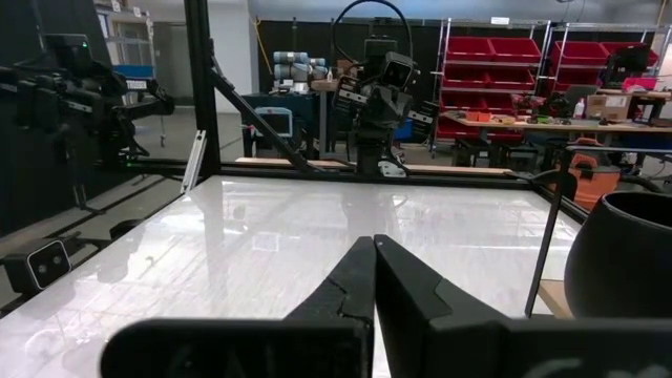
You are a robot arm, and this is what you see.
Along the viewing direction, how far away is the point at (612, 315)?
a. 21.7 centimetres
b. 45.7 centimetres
a.

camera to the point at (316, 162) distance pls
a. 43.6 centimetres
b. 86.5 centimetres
b.

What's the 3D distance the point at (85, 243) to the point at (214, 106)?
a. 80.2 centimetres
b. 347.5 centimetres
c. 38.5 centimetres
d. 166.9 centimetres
c.

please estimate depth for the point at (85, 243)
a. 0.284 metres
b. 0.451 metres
b.

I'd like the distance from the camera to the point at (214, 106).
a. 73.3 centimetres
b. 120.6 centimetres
a.

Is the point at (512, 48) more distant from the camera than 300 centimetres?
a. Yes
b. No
a.

